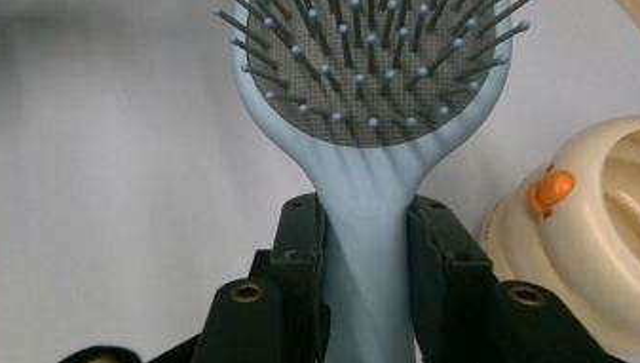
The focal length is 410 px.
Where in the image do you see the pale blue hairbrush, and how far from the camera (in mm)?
(365,158), 83 mm

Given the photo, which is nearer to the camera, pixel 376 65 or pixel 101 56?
pixel 376 65

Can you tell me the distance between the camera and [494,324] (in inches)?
2.39

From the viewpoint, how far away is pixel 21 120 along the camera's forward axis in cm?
27.3

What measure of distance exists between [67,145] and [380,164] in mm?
256

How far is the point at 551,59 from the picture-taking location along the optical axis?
1.070 ft

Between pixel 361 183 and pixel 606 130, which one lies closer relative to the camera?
pixel 361 183

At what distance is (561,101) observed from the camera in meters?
0.309

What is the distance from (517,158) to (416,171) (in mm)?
232

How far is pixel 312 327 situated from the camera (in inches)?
2.68

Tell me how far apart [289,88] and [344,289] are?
42 millimetres

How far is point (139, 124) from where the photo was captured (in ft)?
0.911

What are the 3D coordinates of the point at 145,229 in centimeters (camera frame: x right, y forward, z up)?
(-10.5, 24.7, -2.9)

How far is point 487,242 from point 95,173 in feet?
0.794

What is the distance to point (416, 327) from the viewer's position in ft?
0.254

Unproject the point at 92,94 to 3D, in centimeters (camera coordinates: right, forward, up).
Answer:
(-15.7, 28.6, 6.0)

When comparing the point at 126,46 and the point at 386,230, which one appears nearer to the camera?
the point at 386,230

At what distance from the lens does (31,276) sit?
231 millimetres
